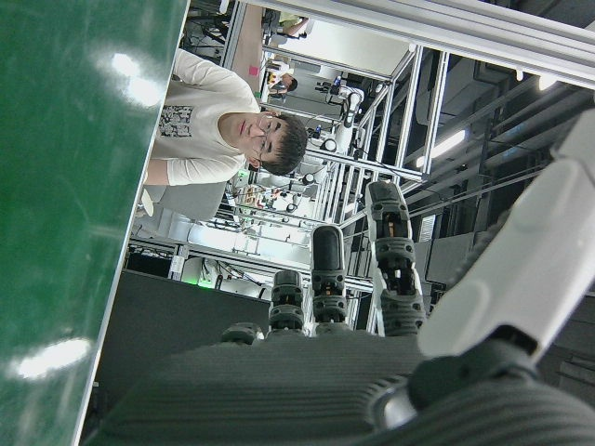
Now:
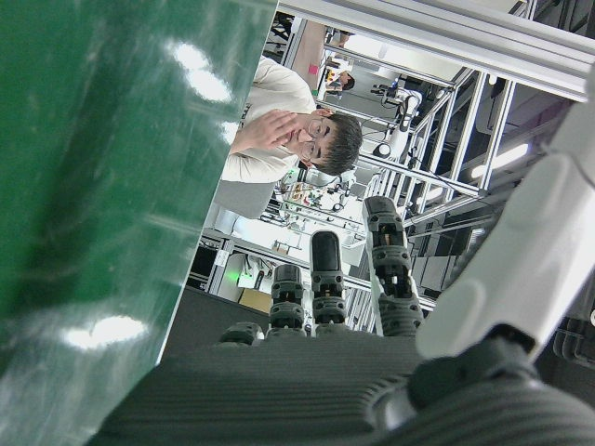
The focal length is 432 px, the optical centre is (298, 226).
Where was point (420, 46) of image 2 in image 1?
[344, 22]
